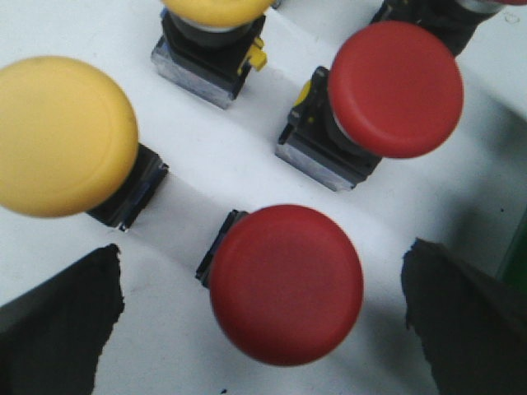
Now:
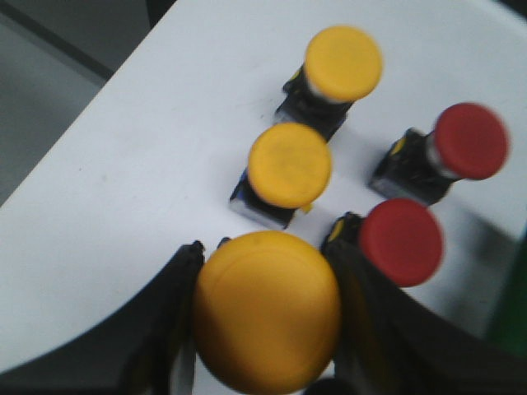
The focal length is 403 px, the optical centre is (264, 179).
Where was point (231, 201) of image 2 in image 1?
[154, 55]
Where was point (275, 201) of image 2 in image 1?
[190, 13]
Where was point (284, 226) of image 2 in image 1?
[232, 95]
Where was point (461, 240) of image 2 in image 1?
[477, 130]
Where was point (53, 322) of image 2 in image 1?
out of view
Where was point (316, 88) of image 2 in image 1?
out of view
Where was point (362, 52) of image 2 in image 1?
out of view
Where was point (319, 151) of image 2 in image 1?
out of view
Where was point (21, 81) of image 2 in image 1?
out of view
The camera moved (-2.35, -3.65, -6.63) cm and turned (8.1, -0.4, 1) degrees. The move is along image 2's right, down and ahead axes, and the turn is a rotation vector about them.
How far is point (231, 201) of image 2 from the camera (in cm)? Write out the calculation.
In image 1: (154, 55)
Lens distortion: small
Corrected for the turn = (154, 55) rotated by (-8.1, 0.4, -1) degrees = (159, 117)
Parallax in y = 117 - 201 = -84 px
Pixels from centre = 117 - 179 = -62 px
Depth = (focal length * move down - pixels from centre * move ahead) / parallax = (403 * (-3.65) - (-62) * (-6.63)) / (-84) = (-1470.95 - 411.06) / (-84) = -1882.01 / (-84) = 22.4 cm
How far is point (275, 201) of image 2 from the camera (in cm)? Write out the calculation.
In image 1: (190, 13)
Lens distortion: small
Corrected for the turn = (190, 13) rotated by (-8.1, 0.4, -1) degrees = (194, 78)
Parallax in y = 78 - 201 = -123 px
Pixels from centre = 78 - 179 = -101 px
Depth = (focal length * move down - pixels from centre * move ahead) / parallax = (403 * (-3.65) - (-101) * (-6.63)) / (-123) = (-1470.95 - 669.63) / (-123) = -2140.58 / (-123) = 17.4 cm
